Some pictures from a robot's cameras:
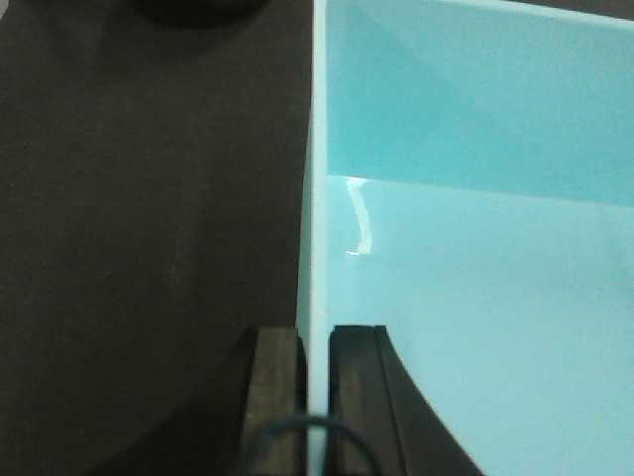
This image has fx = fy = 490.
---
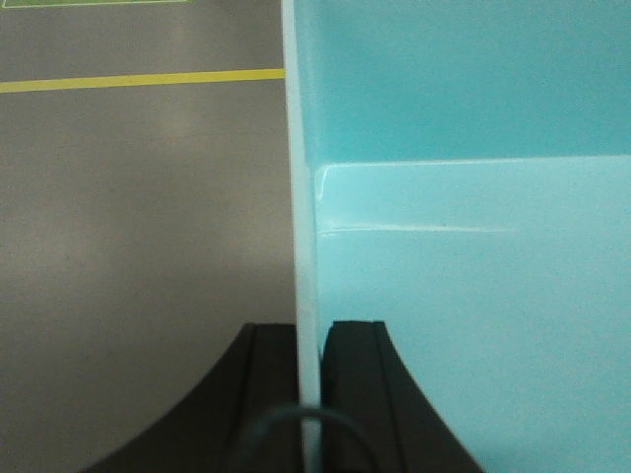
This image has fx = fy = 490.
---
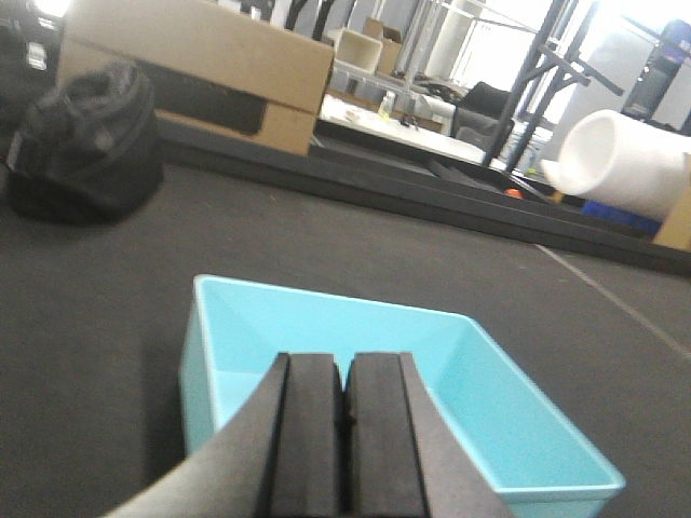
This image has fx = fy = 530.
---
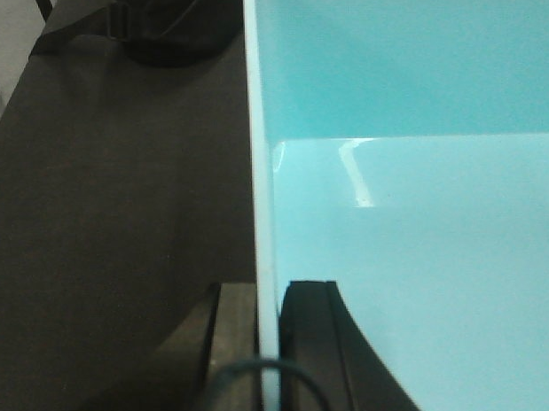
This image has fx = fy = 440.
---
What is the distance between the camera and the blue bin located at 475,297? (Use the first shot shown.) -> approximately 23.5 cm
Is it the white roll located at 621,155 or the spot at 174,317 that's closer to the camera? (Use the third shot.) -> the spot at 174,317
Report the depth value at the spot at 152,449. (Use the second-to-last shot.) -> approximately 43.5 cm
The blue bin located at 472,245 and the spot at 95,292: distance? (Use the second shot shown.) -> approximately 125.1 cm
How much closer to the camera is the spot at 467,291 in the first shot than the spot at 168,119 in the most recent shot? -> 35.1 cm
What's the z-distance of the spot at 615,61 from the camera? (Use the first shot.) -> approximately 20.1 cm
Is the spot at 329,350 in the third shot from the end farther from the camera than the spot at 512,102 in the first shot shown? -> no
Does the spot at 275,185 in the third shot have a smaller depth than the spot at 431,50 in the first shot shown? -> no
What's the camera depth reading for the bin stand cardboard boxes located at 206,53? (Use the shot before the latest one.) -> approximately 101.5 cm
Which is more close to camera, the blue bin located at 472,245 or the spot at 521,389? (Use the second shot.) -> the spot at 521,389
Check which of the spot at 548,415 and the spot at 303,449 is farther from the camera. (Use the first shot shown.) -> the spot at 548,415
